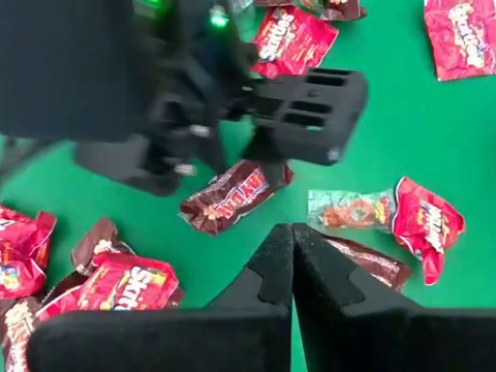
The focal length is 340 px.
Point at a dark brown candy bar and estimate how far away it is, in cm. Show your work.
Pixel: (385, 268)
Opposite edges: (326, 235), (406, 280)
Size in pixels = √((406 - 326)² + (280 - 235)²) = 92 px
Physical size ≈ 7.2 cm
Distance from the camera = focal length · physical size / size in pixels = 340 · 7.2 / 92 = 26.6 cm
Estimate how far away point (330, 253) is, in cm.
8.2
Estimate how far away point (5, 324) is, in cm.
24.7
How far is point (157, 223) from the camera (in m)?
0.285
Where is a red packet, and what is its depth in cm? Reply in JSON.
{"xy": [463, 25], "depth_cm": 32.0}
